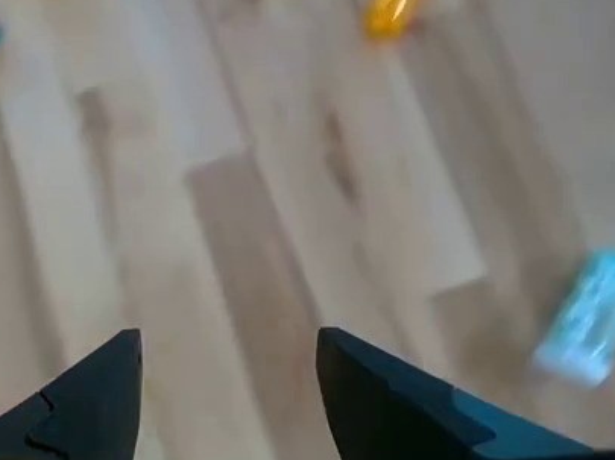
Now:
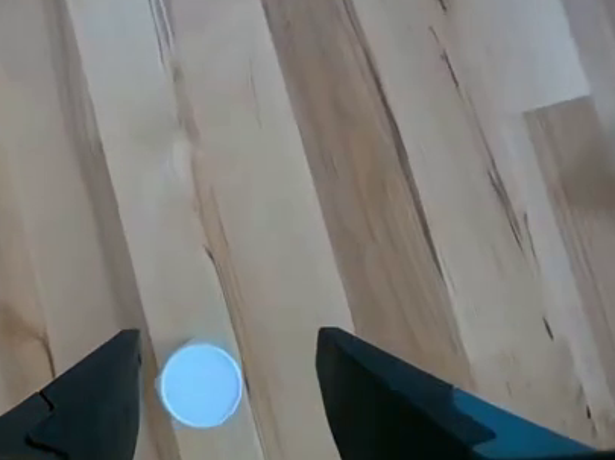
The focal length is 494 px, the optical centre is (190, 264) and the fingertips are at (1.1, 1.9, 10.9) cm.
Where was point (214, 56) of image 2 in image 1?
[154, 256]
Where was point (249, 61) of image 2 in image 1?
[183, 259]
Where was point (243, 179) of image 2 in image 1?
[180, 362]
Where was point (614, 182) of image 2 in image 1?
[513, 356]
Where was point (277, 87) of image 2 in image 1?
[209, 280]
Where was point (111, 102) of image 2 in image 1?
[67, 299]
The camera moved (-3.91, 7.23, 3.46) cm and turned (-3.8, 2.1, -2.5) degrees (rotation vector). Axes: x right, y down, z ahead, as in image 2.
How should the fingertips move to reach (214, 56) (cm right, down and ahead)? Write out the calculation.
Same point in image 1: (154, 256)
Lens distortion: small
With the camera's turn undone = (154, 256) rotated by (3.8, -2.1, 2.5) degrees = (137, 221)
Parallax in y = 221 - 56 = 165 px
Pixels from centre = 221 - 264 = -43 px
Depth = (focal length * move down - pixels from centre * move ahead) / parallax = (494 * 7.23 - (-43) * 3.46) / 165 = (3571.62 - (-148.78)) / 165 = 3720.4 / 165 = 22.5 cm
Right of the camera = (x - centre x) * depth / focal length = (214 - 190) * 22.5 / 494 = 1.1 cm
Down from the camera = (y - centre y) * depth / focal length = (56 - 264) * 22.5 / 494 = -9.5 cm
Offset = (right, down, depth) - fingertips = (1.1, -9.5, 22.5) - (1.1, 1.9, 10.9) = (0.0, -11.4, 11.6) cm
Would the fingertips close on that exact spot? no
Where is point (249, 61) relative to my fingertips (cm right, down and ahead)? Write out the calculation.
Same point in image 1: (183, 259)
Lens distortion: small
With the camera's turn undone = (183, 259) rotated by (3.8, -2.1, 2.5) degrees = (166, 225)
Parallax in y = 225 - 61 = 164 px
Pixels from centre = 225 - 264 = -39 px
Depth = (focal length * move down - pixels from centre * move ahead) / parallax = (494 * 7.23 - (-39) * 3.46) / 164 = (3571.62 - (-134.94)) / 164 = 3706.56 / 164 = 22.6 cm
Right of the camera = (x - centre x) * depth / focal length = (249 - 190) * 22.6 / 494 = 2.7 cm
Down from the camera = (y - centre y) * depth / focal length = (61 - 264) * 22.6 / 494 = -9.3 cm
Offset = (right, down, depth) - fingertips = (2.7, -9.3, 22.6) - (1.1, 1.9, 10.9) = (1.6, -11.2, 11.7) cm
Would the fingertips close on that exact spot? no
